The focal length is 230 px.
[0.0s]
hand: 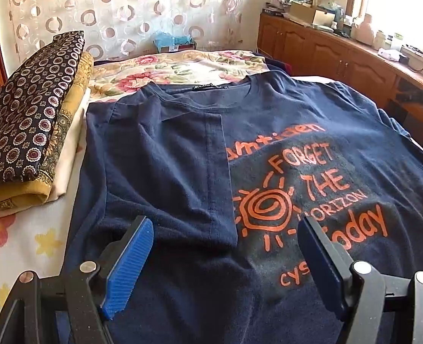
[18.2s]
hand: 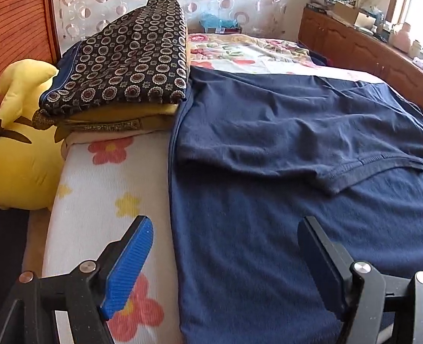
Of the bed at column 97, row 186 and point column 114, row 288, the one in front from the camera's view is point column 114, row 288.
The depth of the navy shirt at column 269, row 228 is 19 centimeters.
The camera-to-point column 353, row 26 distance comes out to 129 centimeters.
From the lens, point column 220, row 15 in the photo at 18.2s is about 174 centimeters away.
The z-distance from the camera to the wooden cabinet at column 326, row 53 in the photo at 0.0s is 132 centimeters.
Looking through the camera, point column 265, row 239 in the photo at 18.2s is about 18 centimeters away.
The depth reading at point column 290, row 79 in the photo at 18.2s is 36 centimeters.
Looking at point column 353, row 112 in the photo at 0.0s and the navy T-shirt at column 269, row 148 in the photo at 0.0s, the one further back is point column 353, row 112 in the photo at 0.0s.
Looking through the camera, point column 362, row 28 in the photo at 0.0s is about 120 centimeters away.
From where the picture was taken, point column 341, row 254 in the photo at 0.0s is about 8 centimeters away.
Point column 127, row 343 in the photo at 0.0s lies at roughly 12 centimeters from the camera.
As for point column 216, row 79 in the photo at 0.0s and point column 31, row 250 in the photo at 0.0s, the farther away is point column 216, row 79 in the photo at 0.0s.
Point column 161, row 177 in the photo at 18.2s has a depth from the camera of 22 centimeters.
